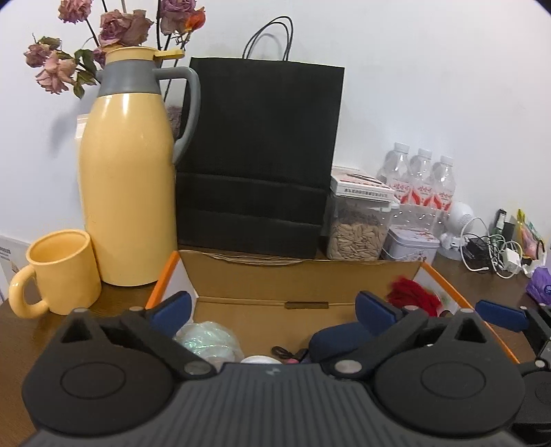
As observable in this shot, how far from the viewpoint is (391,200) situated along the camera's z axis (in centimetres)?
37.3

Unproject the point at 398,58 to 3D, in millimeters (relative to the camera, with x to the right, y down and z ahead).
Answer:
(264, -365, 411)

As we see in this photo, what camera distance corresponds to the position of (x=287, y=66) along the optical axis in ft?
1.121

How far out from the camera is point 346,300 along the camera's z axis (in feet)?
1.081

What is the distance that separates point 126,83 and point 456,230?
680 mm

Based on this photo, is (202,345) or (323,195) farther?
(323,195)

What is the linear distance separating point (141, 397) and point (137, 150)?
11.06 inches

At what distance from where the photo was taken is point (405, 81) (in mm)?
431

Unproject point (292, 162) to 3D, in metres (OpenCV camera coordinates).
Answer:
(0.028, -0.106, 0.395)

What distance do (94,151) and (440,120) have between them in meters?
0.650

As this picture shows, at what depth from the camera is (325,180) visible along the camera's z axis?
398mm

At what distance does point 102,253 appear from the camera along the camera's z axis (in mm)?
279

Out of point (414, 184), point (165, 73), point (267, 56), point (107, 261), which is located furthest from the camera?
point (414, 184)

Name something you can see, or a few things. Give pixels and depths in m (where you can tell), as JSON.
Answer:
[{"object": "open cardboard box", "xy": [302, 275], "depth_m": 0.304}, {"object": "black paper bag", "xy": [261, 154], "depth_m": 0.395}, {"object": "white round cap", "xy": [259, 359]}]

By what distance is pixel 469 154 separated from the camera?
19.07 inches

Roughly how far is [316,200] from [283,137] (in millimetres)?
114

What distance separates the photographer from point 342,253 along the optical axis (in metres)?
0.439
